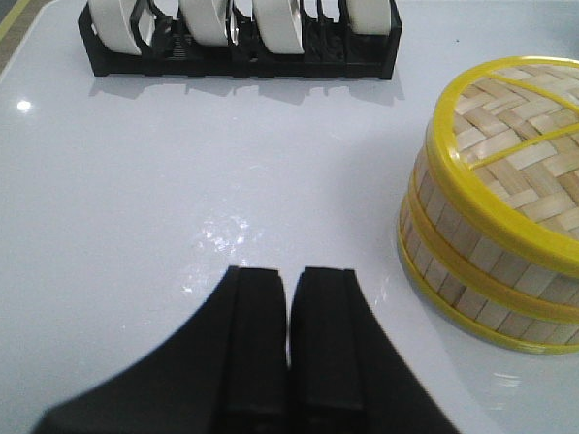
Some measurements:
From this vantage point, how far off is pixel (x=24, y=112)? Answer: 58.5 centimetres
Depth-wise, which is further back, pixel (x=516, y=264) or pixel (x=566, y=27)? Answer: pixel (x=566, y=27)
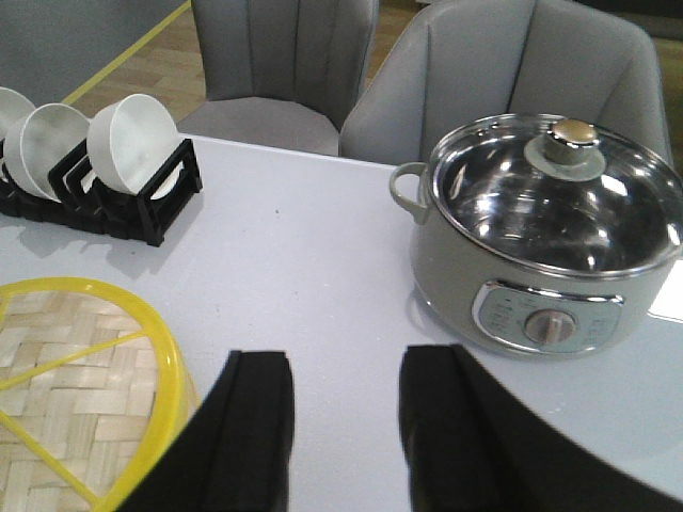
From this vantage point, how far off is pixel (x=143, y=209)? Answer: 59.2 centimetres
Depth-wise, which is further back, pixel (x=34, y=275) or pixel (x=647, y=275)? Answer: pixel (x=34, y=275)
